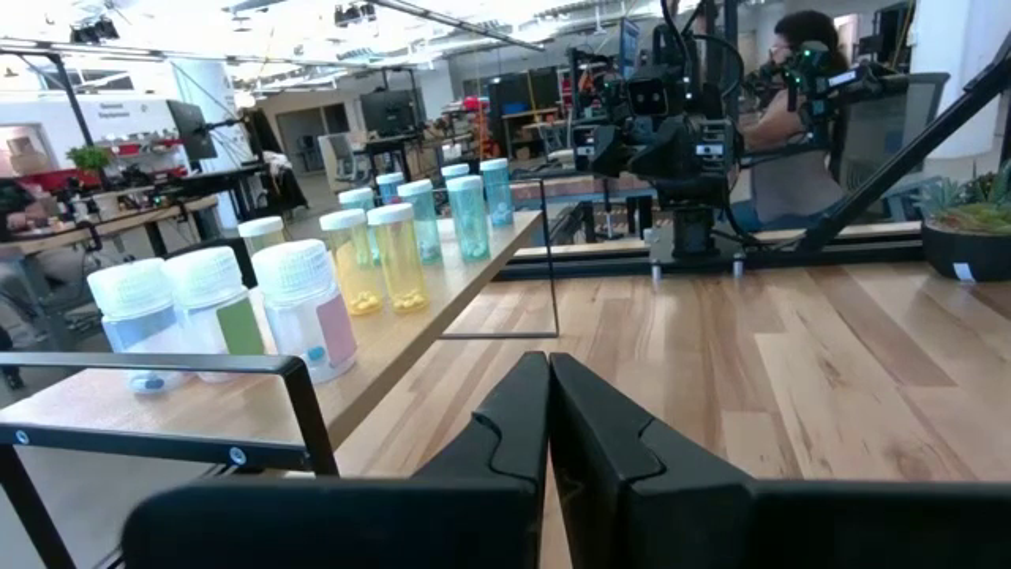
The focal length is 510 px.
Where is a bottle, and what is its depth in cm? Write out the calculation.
Position in the image: (293, 266)
Endpoints: (286, 244), (325, 379)
Size in pixels = √((325 - 286)² + (379 - 244)²) = 141 px
Physical size ≈ 6.4 cm
Depth = focal length × physical size / size in pixels = 510 × 6.4 / 141 = 23.1 cm
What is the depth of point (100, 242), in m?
2.987
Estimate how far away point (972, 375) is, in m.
0.399
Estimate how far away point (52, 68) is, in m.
3.510
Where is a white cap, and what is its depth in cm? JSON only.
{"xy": [131, 290], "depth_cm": 23.5}
